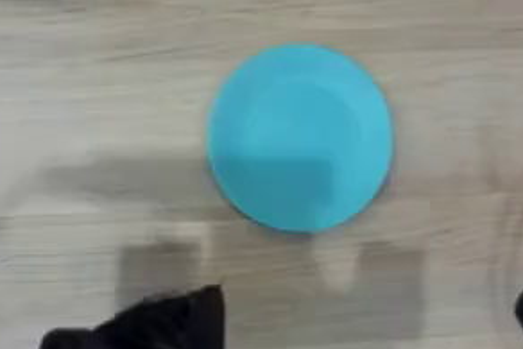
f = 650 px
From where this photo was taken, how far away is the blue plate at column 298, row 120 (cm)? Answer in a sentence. Seen from the camera, the blue plate at column 298, row 120 lies at a depth of 40.4 cm.
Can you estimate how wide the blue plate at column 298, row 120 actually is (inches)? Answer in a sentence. The width across the blue plate at column 298, row 120 works out to 4.5 in.
